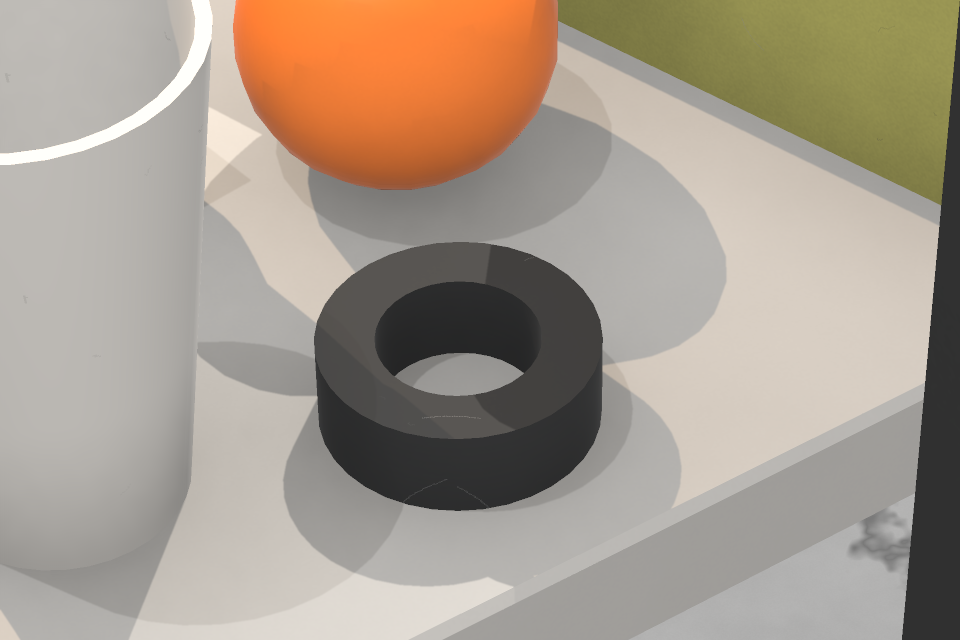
further back: pixel [928, 571] or pixel [477, 316] = pixel [477, 316]
pixel [233, 118] camera range (m) = 0.807
pixel [705, 75] depth from viewpoint (m) = 0.808
pixel [797, 339] camera depth (m) = 0.754
camera depth of pixel [547, 34] (m) = 0.767
distance camera to pixel [134, 423] (m) = 0.689
pixel [547, 34] distance from pixel [134, 423] (m) = 0.133
